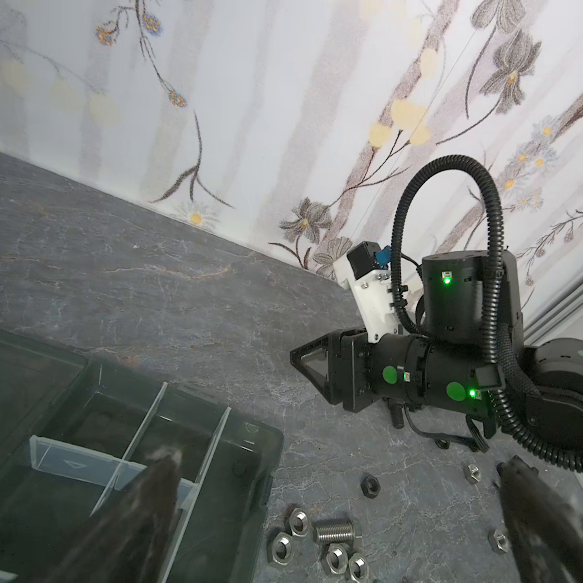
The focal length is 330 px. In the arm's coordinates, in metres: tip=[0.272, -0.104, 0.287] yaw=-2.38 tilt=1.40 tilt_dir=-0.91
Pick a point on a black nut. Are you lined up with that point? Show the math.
Black nut: at (370, 486)
Going straight down, the gripper lands: below the picture
Error right in the picture ≈ 0.213 m
Error up in the picture ≈ 0.139 m
Picture right, in the arm's axes = (cos(yaw), sin(yaw)) = (cos(-2.38), sin(-2.38)) = (-0.724, -0.690)
Picture up, in the arm's axes = (-sin(yaw), cos(yaw)) = (0.690, -0.724)
Move = error right * picture right + error up * picture up = 0.213 * (-0.724, -0.690) + 0.139 * (0.690, -0.724) = (-0.058, -0.248) m
Target = tip + move = (0.272, -0.104) + (-0.058, -0.248) = (0.214, -0.352) m
Length of the move = sqrt((-0.058)^2 + (-0.248)^2) = 0.255 m
Lined up (within 0.02 m)? 0.255 >= 0.02, so no
